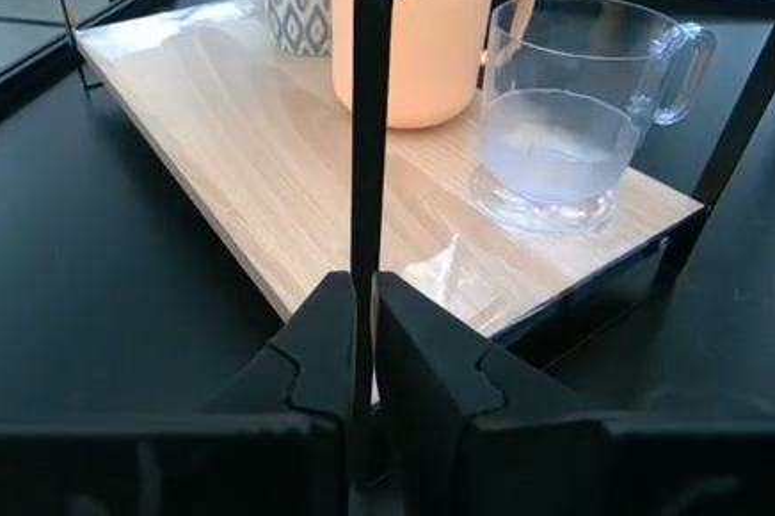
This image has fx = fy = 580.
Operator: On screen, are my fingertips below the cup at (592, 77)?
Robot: yes
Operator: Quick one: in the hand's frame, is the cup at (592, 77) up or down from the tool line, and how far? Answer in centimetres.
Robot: 2.6 up
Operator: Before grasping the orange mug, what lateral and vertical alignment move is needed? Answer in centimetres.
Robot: 5.3 to the right and 4.8 up
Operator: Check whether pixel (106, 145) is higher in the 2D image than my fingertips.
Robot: yes
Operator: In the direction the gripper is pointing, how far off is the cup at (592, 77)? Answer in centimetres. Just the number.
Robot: 11.8
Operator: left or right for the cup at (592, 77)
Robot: right
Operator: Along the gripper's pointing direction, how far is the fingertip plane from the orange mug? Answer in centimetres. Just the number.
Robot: 19.6
